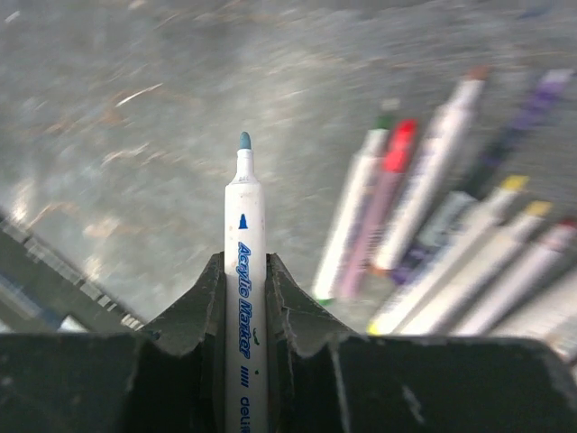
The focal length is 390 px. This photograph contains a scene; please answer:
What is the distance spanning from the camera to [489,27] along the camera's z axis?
181mm

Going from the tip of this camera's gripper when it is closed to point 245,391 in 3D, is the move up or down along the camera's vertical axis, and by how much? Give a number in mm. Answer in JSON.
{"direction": "down", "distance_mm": 29}

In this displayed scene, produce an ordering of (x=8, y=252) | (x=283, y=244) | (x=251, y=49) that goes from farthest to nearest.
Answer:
(x=8, y=252) > (x=283, y=244) > (x=251, y=49)

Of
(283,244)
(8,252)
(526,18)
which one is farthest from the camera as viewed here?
(8,252)

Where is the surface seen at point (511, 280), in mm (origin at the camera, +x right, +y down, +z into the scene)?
(109, 31, 200)

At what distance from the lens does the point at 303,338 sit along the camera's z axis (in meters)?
0.072

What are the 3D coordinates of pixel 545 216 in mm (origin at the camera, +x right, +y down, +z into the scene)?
(120, 0, 194)

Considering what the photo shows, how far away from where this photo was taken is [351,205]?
0.700ft

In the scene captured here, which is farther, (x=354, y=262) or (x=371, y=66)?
(x=354, y=262)

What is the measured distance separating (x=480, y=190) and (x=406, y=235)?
1.61 inches

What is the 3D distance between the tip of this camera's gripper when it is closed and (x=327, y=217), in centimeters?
8.9

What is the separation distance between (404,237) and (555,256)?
2.69 inches

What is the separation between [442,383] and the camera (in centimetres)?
3.3

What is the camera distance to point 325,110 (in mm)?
211

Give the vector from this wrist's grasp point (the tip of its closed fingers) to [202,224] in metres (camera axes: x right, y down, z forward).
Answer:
(-0.042, -0.012, 0.107)

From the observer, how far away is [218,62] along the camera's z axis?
0.222m

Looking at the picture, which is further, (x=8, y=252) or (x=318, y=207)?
(x=8, y=252)

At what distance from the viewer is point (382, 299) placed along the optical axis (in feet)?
0.755

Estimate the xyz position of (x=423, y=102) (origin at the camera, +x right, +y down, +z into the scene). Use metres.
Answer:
(0.065, -0.056, 0.196)

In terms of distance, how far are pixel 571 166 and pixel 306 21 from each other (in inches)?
5.59

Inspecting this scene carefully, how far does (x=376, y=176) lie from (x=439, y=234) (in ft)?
0.144

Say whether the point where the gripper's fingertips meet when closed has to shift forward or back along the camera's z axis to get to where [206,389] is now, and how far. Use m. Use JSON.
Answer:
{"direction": "back", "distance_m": 0.087}

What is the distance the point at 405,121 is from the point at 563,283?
106 mm

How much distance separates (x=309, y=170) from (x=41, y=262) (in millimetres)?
253

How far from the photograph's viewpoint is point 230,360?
4.06 inches

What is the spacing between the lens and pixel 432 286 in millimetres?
213

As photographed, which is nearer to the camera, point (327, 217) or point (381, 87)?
point (381, 87)
